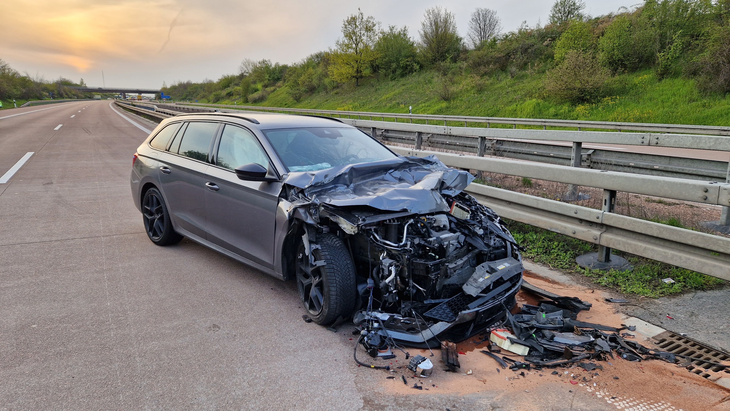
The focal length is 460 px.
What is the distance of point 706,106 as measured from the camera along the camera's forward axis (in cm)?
1997

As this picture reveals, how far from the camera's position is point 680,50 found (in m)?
23.9

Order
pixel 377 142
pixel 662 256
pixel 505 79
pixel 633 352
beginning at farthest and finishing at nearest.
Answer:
1. pixel 505 79
2. pixel 377 142
3. pixel 662 256
4. pixel 633 352

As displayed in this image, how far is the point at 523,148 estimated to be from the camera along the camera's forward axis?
790 centimetres

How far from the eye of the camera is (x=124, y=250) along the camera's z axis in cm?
580

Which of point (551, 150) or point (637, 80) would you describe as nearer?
point (551, 150)

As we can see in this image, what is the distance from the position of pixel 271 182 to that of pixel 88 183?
7913mm

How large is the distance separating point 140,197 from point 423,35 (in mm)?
42194

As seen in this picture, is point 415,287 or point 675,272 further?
point 675,272

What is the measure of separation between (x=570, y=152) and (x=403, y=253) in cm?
507

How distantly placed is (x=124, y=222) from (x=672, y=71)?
1041 inches

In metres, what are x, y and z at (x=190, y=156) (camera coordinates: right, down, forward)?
(-2.01, -0.56, 5.33)

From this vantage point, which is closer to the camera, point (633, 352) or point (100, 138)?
point (633, 352)

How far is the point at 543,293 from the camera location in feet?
13.9

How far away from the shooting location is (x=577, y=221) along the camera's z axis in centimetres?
482

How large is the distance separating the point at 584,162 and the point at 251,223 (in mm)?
4767

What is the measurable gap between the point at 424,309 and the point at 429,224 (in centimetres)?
69

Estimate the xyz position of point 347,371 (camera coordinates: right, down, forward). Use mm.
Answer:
(-123, 1150, 3203)

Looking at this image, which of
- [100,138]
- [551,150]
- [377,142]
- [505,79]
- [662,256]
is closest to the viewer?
[662,256]

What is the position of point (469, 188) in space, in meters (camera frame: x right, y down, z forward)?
(1.36, -0.22, 6.03)

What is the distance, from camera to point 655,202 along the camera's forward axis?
256 inches

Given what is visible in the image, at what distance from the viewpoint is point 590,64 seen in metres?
24.5

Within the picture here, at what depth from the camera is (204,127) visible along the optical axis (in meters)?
5.34
